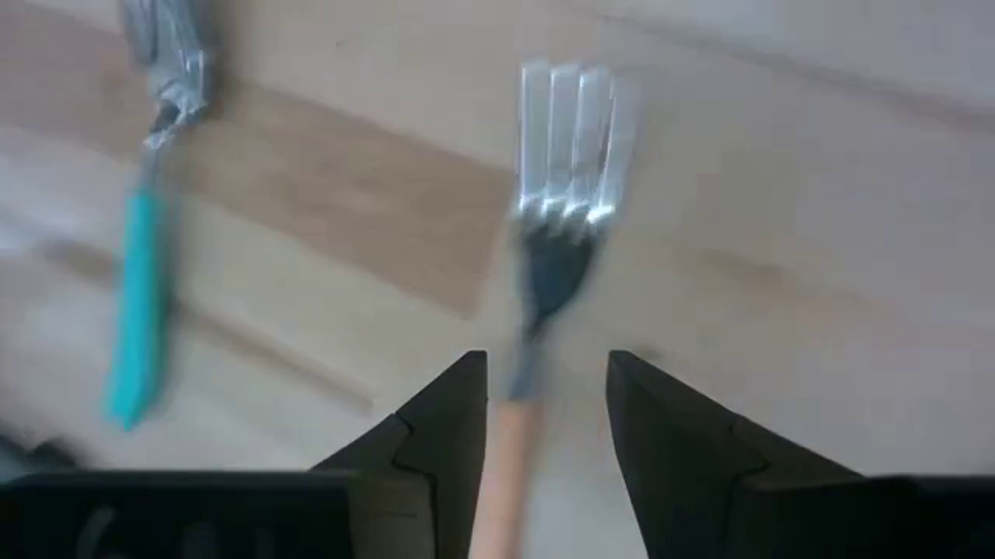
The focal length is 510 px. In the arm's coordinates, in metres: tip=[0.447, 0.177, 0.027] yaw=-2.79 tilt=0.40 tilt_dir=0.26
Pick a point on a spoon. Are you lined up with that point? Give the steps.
Spoon: at (142, 295)
Spot straight below the gripper: (587, 310)
Gap right in the image ~ -0.170 m
Gap up in the image ~ -0.015 m (measured in the arm's xy plane; from this camera angle, the point appears above the landing spot)
Image right, in the arm's axes = (cos(yaw), sin(yaw)) = (cos(-2.79), sin(-2.79)) = (-0.939, -0.344)
Image up, in the arm's axes = (-sin(yaw), cos(yaw)) = (0.344, -0.939)
Move = gap right * image right + gap up * image up = -0.170 * (-0.939, -0.344) + (-0.015) * (0.344, -0.939) = (0.154, 0.073) m
New position = tip + move = (0.447, 0.177) + (0.154, 0.073) = (0.601, 0.250) m
Length of the move = sqrt(0.154**2 + 0.073**2) = 0.170 m
Lined up (within 0.02 m)? 0.170 >= 0.02, so no
